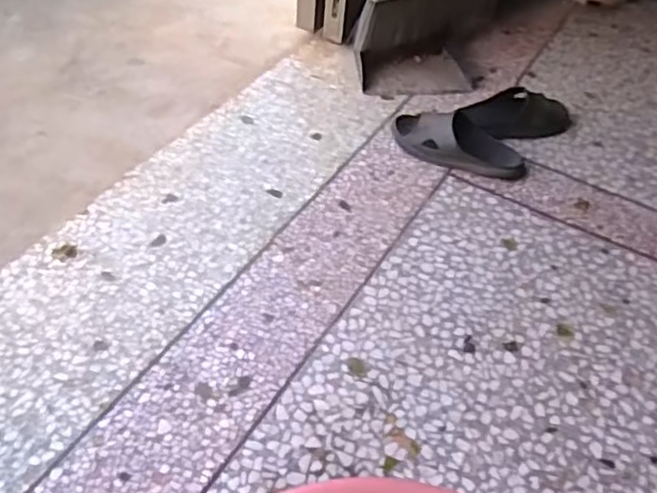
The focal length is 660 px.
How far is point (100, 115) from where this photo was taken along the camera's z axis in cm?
141.4

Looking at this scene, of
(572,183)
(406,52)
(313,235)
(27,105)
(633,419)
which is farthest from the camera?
(406,52)

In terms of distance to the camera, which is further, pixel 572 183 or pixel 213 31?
pixel 213 31

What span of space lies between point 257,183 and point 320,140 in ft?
0.730

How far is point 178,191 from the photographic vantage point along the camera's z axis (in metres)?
1.231

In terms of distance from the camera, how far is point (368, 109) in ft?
4.881

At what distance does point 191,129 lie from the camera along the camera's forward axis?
53.65 inches

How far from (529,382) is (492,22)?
1191 millimetres

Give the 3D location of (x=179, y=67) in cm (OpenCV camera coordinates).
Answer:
(-35.6, -42.7, 158.3)

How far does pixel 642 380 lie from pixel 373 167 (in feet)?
2.045

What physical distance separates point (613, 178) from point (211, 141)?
828 millimetres

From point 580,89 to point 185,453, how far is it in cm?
129.2

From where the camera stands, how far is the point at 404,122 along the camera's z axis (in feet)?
4.591

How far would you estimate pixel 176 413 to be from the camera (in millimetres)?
911

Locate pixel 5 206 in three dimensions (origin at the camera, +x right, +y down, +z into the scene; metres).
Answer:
(-0.584, -0.072, 1.200)

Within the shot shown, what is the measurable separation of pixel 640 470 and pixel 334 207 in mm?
654

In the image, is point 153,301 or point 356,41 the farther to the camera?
point 356,41

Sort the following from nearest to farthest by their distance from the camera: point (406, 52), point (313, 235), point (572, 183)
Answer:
1. point (313, 235)
2. point (572, 183)
3. point (406, 52)

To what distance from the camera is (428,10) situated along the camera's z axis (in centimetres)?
161.0

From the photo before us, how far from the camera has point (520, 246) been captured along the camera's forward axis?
120.5cm

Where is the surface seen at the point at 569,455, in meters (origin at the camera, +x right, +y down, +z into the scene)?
(0.333, 0.289, 0.917)

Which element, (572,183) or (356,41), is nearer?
(572,183)

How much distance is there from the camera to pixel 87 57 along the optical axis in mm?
1613
